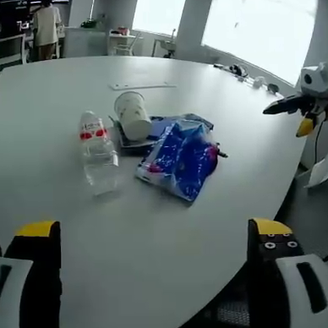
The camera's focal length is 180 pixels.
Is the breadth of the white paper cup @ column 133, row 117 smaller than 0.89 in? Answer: Nope.
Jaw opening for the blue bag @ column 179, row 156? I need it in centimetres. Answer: 11.6 cm.
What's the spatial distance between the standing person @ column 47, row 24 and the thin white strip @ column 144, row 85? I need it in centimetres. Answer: 239.6 cm.
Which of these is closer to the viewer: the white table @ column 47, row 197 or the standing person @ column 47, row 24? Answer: The white table.
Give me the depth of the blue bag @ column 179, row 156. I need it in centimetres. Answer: 29.3 cm.
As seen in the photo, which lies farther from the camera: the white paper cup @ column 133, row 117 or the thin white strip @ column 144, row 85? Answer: The thin white strip.
